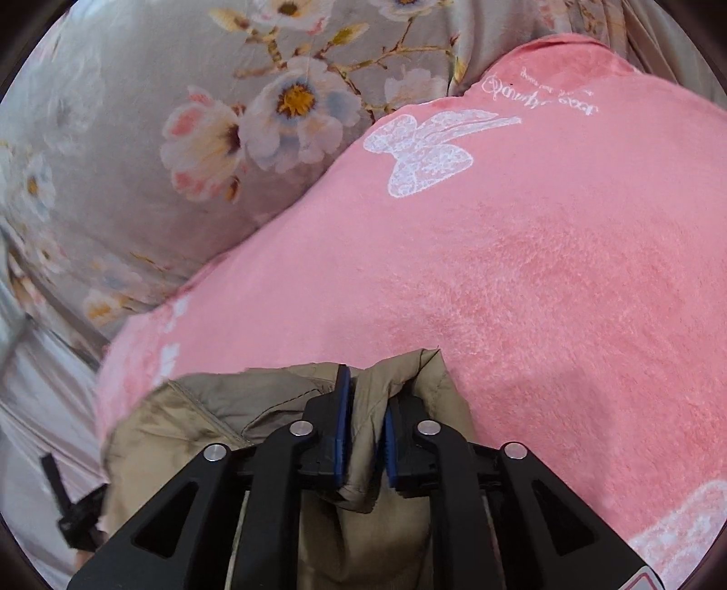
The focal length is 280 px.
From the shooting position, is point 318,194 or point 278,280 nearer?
point 278,280

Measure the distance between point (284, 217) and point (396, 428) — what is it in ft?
1.519

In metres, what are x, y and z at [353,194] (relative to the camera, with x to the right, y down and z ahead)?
(-0.016, -0.144, 0.350)

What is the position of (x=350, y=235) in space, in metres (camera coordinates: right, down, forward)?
(-0.016, -0.073, 0.292)

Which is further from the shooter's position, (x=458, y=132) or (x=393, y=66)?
(x=393, y=66)

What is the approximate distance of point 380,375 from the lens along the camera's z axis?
10.4cm

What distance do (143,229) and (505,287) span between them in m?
0.631

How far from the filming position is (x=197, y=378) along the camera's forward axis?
0.182 m

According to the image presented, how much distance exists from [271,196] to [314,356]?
0.406 m

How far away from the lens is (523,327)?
0.133 metres

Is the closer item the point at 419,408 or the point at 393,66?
the point at 419,408

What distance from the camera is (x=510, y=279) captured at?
0.155 meters

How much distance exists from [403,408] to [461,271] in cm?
12.0

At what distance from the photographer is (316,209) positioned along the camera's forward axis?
37.9 cm

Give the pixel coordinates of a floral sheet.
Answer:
(136, 114)

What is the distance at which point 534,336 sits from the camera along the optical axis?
126mm

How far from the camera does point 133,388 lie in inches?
17.68

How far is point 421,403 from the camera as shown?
0.092 m
